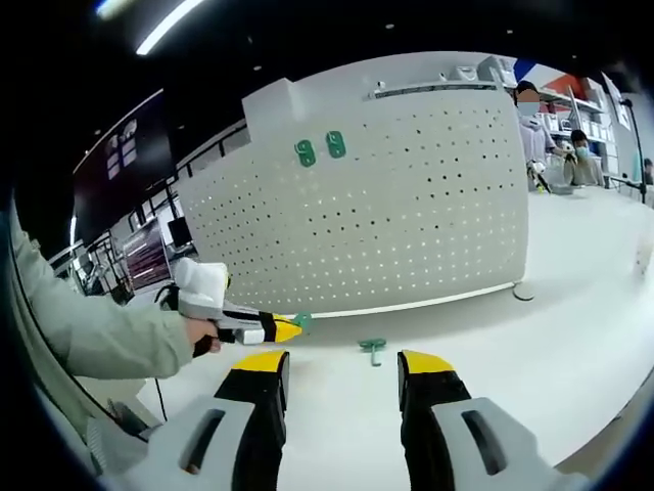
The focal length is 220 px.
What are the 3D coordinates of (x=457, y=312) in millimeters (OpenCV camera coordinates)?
(214, 110, 338)

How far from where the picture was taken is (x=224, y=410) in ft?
0.16

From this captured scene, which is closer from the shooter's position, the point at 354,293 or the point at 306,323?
the point at 306,323

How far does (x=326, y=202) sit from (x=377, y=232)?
9.7 cm

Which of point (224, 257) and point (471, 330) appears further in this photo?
point (224, 257)

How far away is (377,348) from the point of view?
32.2cm

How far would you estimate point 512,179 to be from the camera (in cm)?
26.3

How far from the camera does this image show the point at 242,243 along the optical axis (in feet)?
1.36

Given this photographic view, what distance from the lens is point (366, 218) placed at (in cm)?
34.4

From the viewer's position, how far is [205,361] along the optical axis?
0.37 metres

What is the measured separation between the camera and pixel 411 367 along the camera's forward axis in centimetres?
8.2

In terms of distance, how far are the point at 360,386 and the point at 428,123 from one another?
0.40m

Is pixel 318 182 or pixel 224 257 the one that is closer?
pixel 318 182

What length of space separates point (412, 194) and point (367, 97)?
265.4cm

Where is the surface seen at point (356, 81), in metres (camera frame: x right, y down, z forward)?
(0.226, -2.183, 2.140)

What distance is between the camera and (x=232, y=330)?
24.7cm

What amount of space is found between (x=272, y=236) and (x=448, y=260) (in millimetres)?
321

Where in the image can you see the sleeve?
(92, 327)
